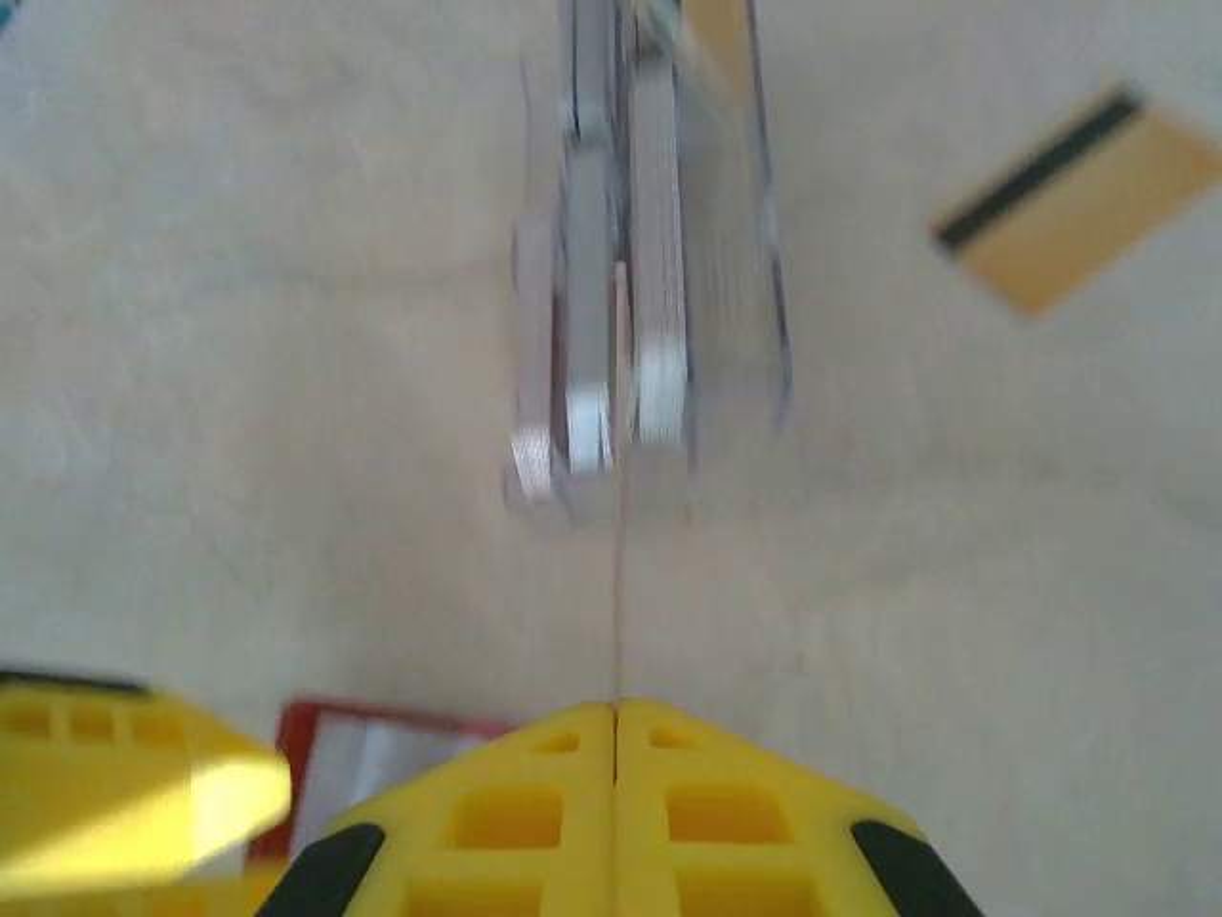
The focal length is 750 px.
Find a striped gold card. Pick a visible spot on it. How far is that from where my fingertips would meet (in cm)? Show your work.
Where the fingertips would meet: pixel (613, 743), depth ≈ 9.3 cm
Striped gold card: pixel (1081, 201), depth ≈ 25.3 cm
Ahead = object depth − fingertip depth = 25.3 − 9.3 = 16.0 cm
Right of the fingertips ≈ 16.2 cm
Down from the fingertips ≈ -12.3 cm
Distance = √(ahead² + right² + down²) = √(16.0² + 16.2² + (-12.3)²) = 25.9 cm
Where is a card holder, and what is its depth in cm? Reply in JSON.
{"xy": [392, 742], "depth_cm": 26.4}
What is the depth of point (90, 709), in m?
0.151
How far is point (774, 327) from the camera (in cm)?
27.2
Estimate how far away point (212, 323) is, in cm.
35.7
